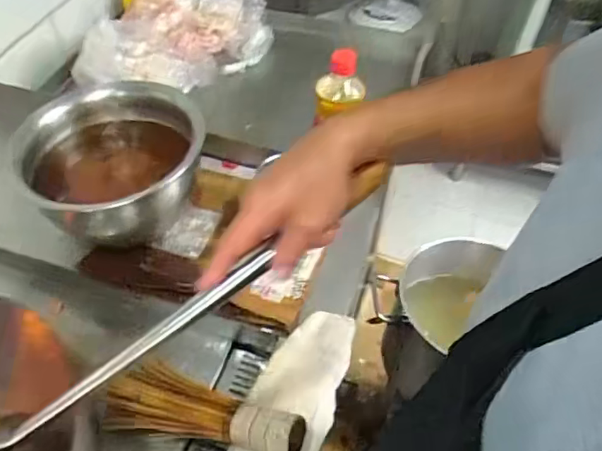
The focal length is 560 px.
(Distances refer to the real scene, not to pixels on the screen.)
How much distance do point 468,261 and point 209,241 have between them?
0.605 m

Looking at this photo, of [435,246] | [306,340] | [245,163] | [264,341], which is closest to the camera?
[306,340]

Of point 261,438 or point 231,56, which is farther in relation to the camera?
point 231,56

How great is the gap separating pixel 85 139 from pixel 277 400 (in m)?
0.520

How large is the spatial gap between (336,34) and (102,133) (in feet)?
2.378

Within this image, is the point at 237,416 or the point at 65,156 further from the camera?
the point at 65,156

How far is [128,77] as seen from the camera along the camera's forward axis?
3.706 feet

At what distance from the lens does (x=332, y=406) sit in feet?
2.359

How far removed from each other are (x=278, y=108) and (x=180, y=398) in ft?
2.739

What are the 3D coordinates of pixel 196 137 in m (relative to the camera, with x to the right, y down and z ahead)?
(-0.156, -0.132, 0.821)

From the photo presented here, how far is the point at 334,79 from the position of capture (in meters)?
0.888

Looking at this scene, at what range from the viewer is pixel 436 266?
1.208 metres

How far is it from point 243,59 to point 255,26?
76 mm

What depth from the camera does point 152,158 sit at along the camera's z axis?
93.3 cm

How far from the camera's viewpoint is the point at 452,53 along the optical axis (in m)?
2.099

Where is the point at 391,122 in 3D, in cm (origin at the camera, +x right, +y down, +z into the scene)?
(7.3, -8.4, 46.0)

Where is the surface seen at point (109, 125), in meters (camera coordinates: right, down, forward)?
(-0.320, -0.168, 0.913)

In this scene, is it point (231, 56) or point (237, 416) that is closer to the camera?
point (237, 416)

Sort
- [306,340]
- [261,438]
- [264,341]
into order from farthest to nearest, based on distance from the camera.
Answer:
1. [264,341]
2. [306,340]
3. [261,438]

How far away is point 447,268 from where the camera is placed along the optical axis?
122.1 cm

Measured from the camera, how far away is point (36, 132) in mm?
840

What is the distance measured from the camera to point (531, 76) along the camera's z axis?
472mm

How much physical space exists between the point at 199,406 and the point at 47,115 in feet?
1.650
